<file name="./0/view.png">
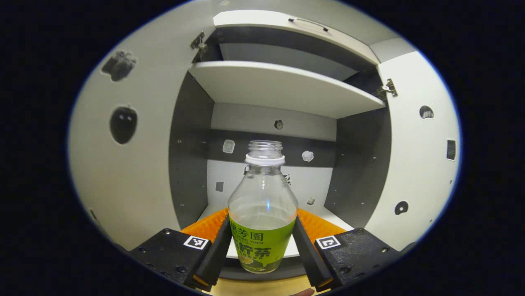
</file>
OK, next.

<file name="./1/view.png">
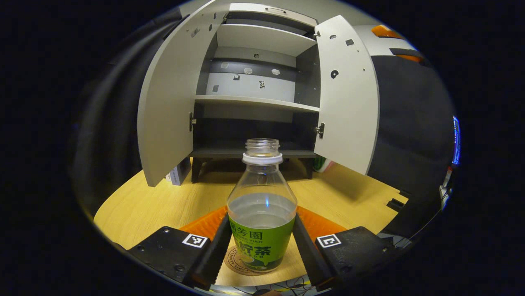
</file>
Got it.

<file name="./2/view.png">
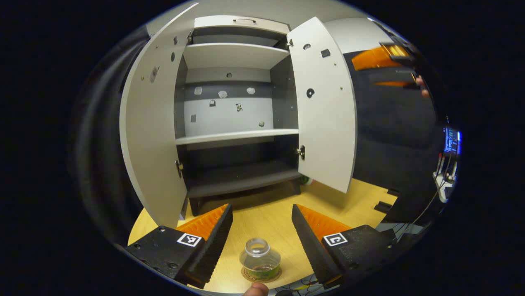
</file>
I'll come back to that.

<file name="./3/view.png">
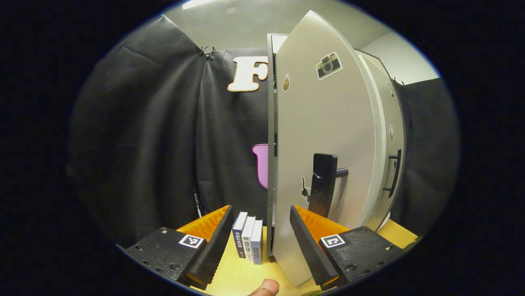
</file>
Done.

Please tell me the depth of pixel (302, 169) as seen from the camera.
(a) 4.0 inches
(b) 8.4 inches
(b) 8.4 inches
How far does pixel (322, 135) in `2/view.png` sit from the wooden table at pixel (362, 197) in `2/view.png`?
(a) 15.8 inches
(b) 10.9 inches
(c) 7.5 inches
(a) 15.8 inches
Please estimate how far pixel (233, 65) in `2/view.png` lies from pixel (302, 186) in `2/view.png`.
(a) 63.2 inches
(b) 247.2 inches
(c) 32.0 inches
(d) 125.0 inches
(c) 32.0 inches
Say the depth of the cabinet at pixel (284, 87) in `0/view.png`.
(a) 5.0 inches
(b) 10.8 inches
(b) 10.8 inches
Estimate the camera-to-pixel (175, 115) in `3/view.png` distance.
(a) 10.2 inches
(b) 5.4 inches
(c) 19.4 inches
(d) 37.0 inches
(c) 19.4 inches
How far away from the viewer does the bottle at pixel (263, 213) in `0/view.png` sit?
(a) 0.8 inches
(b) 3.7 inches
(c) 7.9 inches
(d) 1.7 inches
(b) 3.7 inches
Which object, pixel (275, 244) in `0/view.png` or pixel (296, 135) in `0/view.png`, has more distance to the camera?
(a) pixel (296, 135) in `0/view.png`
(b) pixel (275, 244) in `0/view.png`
(a) pixel (296, 135) in `0/view.png`
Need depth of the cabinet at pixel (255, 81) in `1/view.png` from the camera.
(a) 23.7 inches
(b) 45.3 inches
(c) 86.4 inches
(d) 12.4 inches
(a) 23.7 inches
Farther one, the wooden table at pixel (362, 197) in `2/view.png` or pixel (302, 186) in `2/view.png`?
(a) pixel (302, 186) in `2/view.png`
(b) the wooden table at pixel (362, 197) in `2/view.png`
(a) pixel (302, 186) in `2/view.png`
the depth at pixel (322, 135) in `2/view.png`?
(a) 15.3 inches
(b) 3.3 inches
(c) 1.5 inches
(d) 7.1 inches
(a) 15.3 inches
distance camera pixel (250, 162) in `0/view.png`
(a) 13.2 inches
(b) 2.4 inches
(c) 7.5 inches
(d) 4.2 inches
(d) 4.2 inches
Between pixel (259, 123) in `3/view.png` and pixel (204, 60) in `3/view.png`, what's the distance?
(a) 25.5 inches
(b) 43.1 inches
(a) 25.5 inches
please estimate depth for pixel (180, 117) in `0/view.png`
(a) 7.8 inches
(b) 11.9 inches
(a) 7.8 inches
